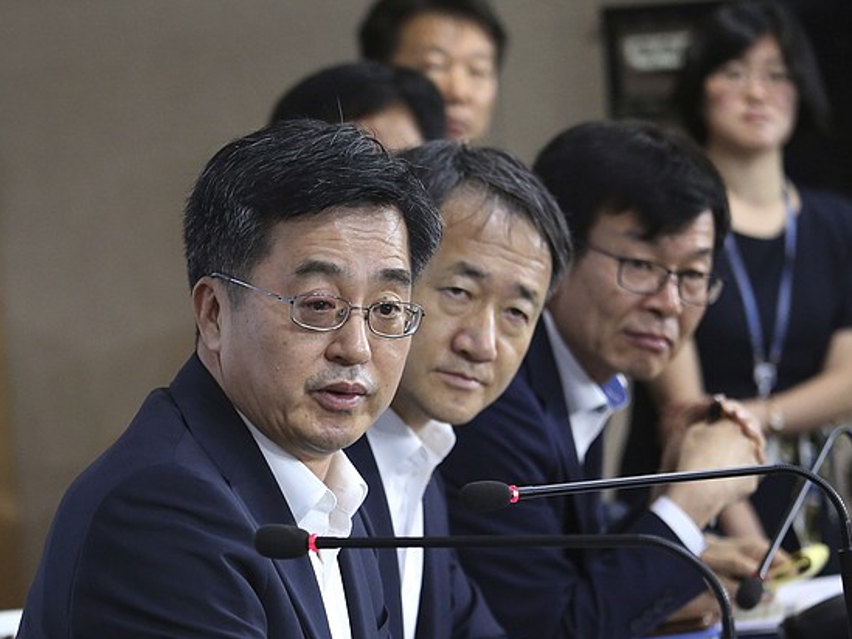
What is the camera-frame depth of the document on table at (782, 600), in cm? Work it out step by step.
Edge pixels: (738, 630), (839, 576)
True size across the line of sight ~ 9.0 cm
Apparent size = sqrt((839 - 738)**2 + (630 - 576)**2) = 115 px
Focal length ~ 6410 px
Depth = focal length * true size / apparent size = 6410 * 9.0 / 115 = 501.7 cm
